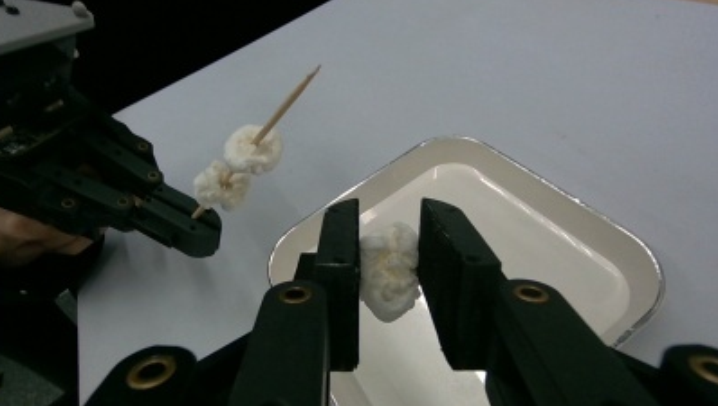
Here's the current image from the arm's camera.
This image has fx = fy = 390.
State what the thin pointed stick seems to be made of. It seems to be made of wood or bamboo.
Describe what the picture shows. A dark gripper holds a soft white piece over a pale tray on a light table, while another dark gripper on the left holds a stick with two white pieces threaded on it.
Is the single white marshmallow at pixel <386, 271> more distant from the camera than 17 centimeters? No.
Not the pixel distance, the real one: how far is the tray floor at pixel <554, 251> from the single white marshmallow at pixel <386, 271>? Approx. 14.2 centimeters.
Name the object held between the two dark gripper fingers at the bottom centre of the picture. A lumpy, soft-looking white piece
